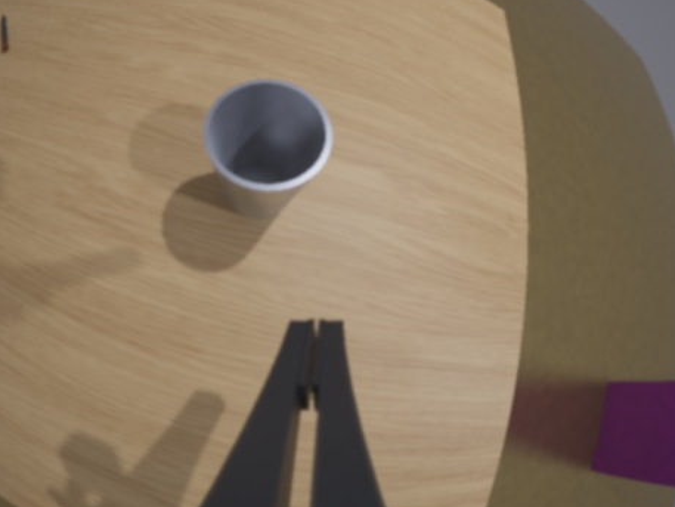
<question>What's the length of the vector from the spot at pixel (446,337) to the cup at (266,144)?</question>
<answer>about 20.9 centimetres</answer>
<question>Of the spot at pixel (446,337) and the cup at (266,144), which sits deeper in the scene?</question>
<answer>the spot at pixel (446,337)</answer>
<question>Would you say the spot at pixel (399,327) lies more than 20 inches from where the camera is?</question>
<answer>no</answer>
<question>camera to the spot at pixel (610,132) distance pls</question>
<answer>about 182.7 centimetres</answer>
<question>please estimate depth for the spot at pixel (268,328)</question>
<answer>about 22.8 centimetres</answer>
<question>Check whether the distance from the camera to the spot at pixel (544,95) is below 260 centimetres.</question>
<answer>yes</answer>
